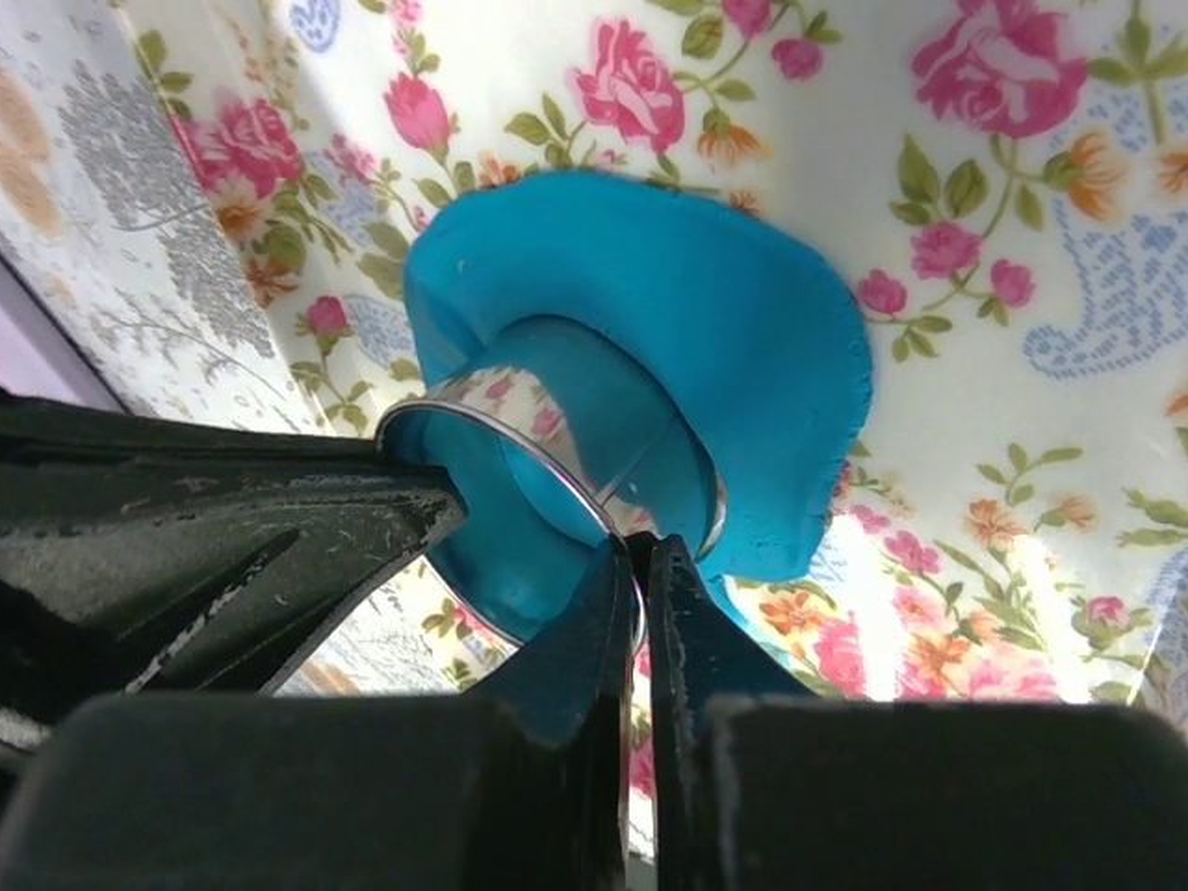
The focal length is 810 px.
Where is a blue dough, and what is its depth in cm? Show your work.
Location: (593, 249)
Edge pixels: (454, 202), (840, 468)
Apparent size = √((840 − 454)² + (468 − 202)²) = 469 px
Real size ≈ 8.9 cm
Depth = focal length × real size / apparent size = 810 × 8.9 / 469 = 15.4 cm
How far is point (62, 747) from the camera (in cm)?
3.3
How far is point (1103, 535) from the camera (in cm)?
12.6
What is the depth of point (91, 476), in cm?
13.5
